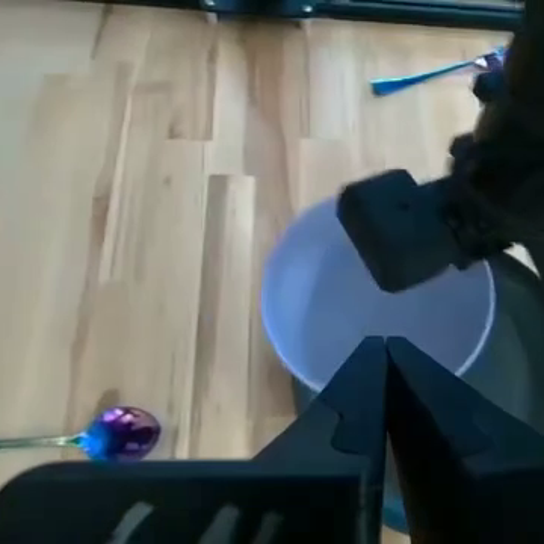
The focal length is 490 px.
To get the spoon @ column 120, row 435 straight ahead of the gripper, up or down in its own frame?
Shift down.

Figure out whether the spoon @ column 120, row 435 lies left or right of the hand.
Left, no doubt.

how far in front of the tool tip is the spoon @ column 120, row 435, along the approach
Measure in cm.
Estimated 20.8 centimetres.

